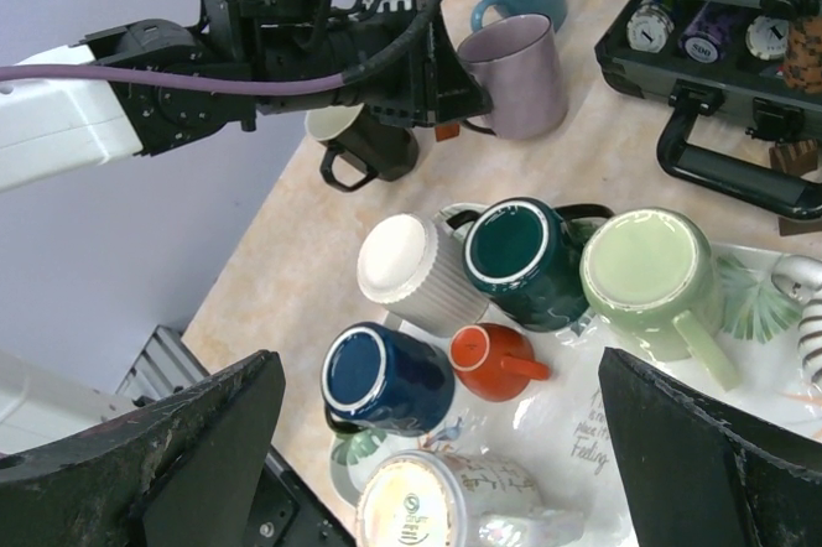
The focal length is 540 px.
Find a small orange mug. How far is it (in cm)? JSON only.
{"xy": [495, 365], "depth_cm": 41.6}
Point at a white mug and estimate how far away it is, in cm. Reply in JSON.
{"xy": [452, 516], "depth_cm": 31.2}
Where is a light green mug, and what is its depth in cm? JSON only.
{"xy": [649, 269], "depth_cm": 33.7}
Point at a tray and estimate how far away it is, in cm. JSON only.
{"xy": [544, 430], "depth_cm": 42.3}
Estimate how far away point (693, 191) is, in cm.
43.8
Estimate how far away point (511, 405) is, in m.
0.446
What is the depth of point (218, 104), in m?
0.331
